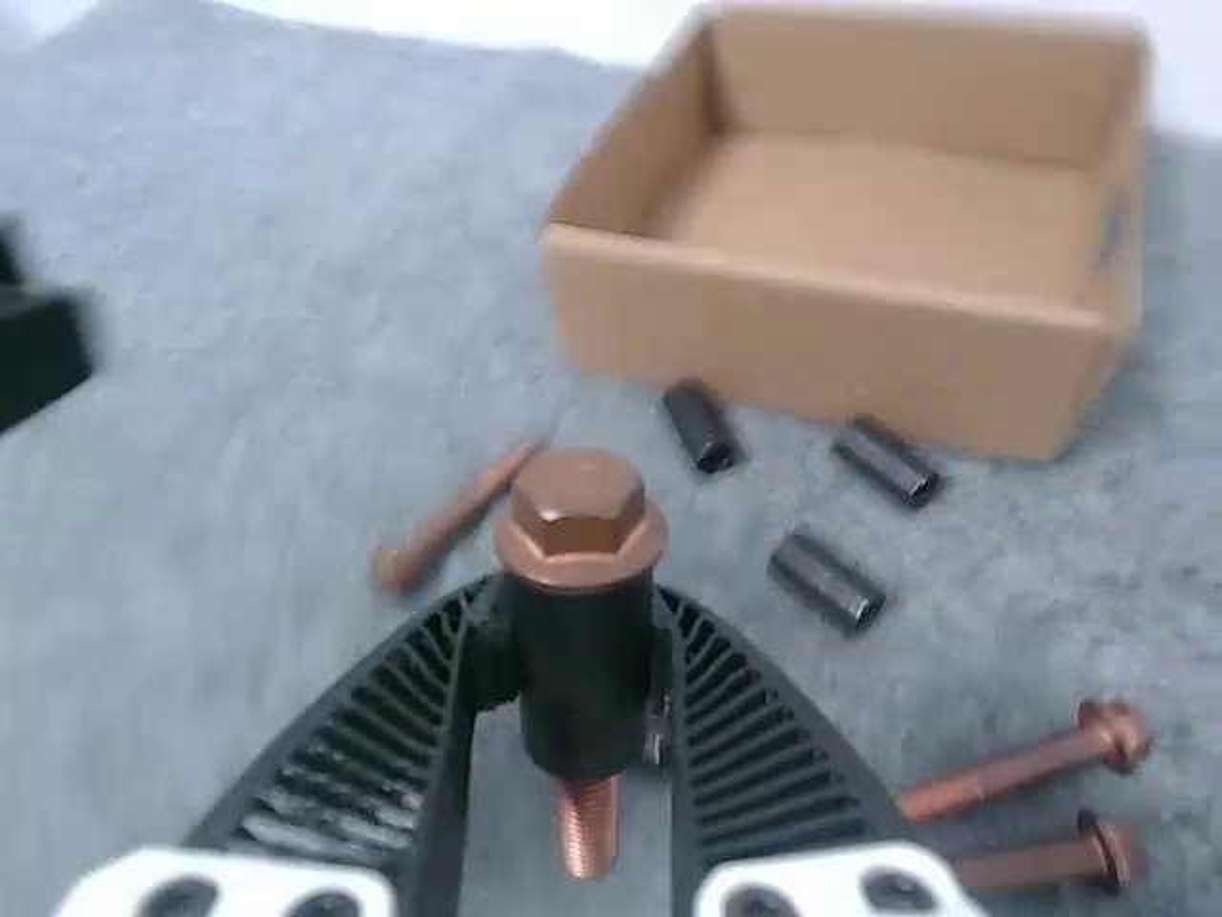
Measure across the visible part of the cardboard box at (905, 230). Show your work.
True size: about 20.3 cm
Endpoints: (550, 211), (1139, 244)
Size in pixels = sqrt((1139 - 550)^2 + (244 - 211)^2) = 590 px
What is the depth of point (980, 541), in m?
0.29
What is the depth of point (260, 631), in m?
0.31
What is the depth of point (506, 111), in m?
0.51
